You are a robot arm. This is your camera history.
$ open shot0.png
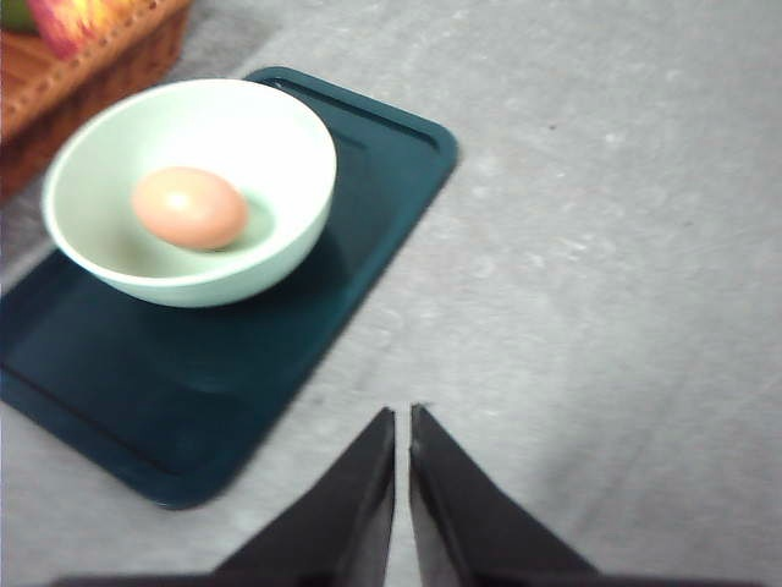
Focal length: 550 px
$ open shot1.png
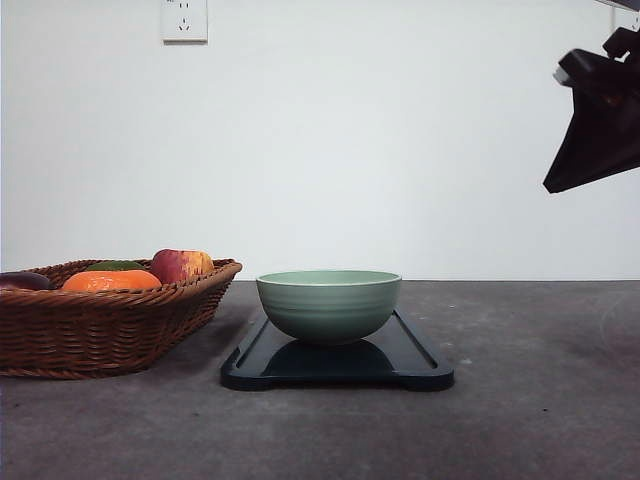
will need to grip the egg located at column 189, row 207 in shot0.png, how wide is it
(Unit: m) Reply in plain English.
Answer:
I'd estimate 0.040m.
